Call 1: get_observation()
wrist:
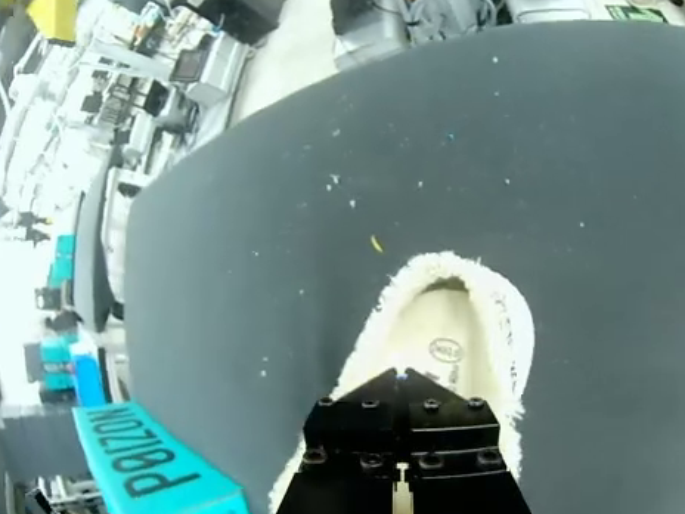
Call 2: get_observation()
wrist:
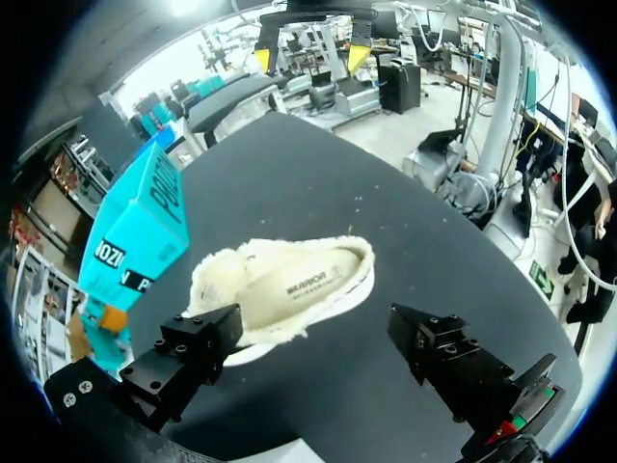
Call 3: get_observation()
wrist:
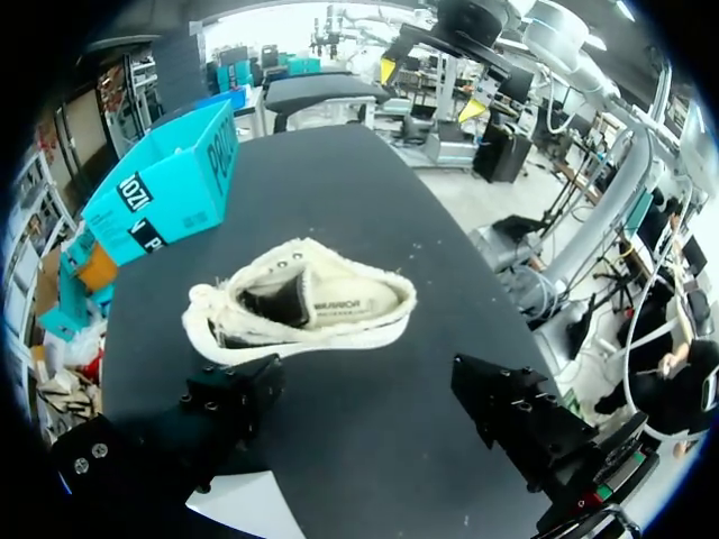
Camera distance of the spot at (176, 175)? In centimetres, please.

24.8 cm

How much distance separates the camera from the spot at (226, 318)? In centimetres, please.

19.1 cm

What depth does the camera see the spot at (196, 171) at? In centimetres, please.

26.1 cm

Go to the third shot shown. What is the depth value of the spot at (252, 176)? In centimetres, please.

44.8 cm

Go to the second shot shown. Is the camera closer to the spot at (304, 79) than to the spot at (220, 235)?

no

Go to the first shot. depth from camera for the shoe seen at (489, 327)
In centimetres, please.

10.4 cm

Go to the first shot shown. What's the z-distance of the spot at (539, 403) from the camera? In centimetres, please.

12.8 cm

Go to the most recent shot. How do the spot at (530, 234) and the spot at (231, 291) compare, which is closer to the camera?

the spot at (231, 291)

